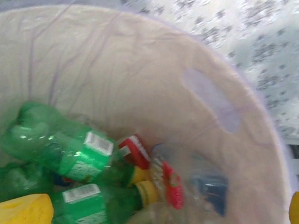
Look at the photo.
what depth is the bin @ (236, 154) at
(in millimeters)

234 mm

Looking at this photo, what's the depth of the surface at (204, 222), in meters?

0.200 m

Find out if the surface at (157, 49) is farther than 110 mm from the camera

yes

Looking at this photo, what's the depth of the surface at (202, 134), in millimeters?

280 mm

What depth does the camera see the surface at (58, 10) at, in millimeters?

221 mm

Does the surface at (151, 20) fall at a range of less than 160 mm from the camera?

no

